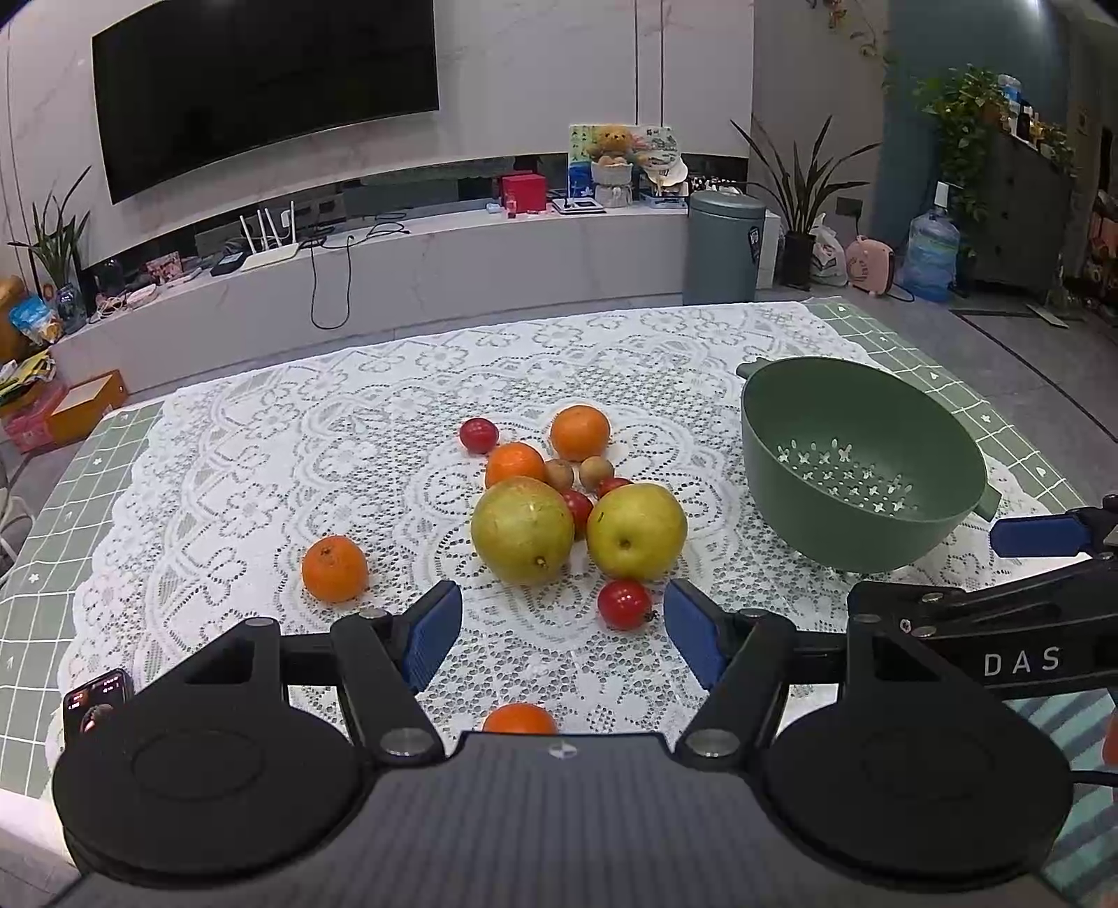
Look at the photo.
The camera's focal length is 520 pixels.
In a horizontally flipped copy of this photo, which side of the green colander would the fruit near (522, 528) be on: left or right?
right
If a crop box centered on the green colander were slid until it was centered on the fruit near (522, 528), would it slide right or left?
left
